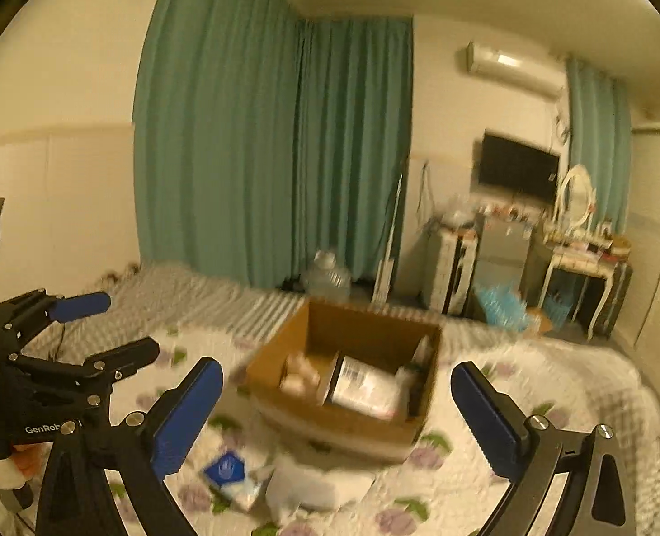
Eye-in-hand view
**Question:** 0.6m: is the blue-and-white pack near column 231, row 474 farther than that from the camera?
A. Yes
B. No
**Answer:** B

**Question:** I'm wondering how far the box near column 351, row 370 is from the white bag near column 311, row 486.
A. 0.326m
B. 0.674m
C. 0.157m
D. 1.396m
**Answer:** C

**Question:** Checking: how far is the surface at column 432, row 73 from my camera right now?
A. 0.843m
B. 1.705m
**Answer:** B

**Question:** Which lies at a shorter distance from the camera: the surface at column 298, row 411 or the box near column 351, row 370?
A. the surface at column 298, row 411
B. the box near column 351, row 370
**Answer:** A

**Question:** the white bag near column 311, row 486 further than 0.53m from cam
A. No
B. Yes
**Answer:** A

